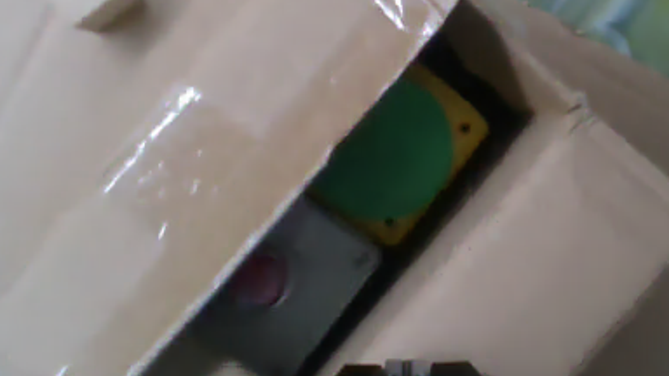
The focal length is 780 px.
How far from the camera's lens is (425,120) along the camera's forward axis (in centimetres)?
29.7

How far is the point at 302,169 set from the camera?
0.790 feet

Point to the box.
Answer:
(190,181)

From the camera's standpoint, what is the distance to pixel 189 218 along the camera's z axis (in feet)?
0.820

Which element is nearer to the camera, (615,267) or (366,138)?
(615,267)

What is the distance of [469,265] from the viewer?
0.245 m

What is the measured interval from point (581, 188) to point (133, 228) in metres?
0.140

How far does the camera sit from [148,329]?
249 mm

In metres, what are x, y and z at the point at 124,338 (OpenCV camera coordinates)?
(-0.063, 0.046, 0.251)

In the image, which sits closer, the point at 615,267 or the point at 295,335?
the point at 615,267

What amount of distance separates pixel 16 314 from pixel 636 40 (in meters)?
0.300

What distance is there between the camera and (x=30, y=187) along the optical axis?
1.342 ft

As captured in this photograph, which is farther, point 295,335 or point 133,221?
point 295,335

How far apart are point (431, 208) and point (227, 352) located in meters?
0.096

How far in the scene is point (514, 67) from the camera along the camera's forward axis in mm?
257

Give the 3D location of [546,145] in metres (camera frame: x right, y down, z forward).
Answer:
(0.067, -0.013, 0.243)

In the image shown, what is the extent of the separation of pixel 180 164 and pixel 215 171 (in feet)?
0.039

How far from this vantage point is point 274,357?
0.309 metres
